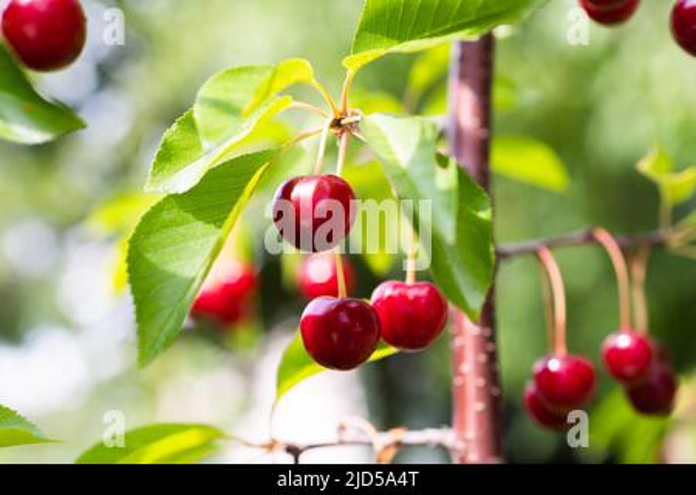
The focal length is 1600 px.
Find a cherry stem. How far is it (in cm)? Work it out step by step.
Pixel: (556, 299)
Edge pixels: (546, 248), (563, 355)
Span in pixels = sqrt((563 - 546)^2 + (355 - 248)^2) = 108 px
Real span ≈ 3.6 cm
Distance = focal length * real span / span in pixels = 1600 * 3.6 / 108 = 53.3 cm
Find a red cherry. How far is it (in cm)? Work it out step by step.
Pixel: (314, 211)
Edge pixels: (274, 220), (354, 198)
Span in pixels = sqrt((354 - 274)^2 + (220 - 198)^2) = 83 px
Real span ≈ 2.0 cm
Distance = focal length * real span / span in pixels = 1600 * 2.0 / 83 = 38.6 cm
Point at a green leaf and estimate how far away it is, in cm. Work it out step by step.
Pixel: (184, 248)
Edge pixels: (139, 361), (245, 155)
Span in pixels = sqrt((245 - 139)^2 + (361 - 155)^2) = 232 px
Real span ≈ 5.4 cm
Distance = focal length * real span / span in pixels = 1600 * 5.4 / 232 = 37.2 cm
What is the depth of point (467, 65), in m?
0.486
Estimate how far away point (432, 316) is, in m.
0.414
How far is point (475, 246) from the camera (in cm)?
36.3
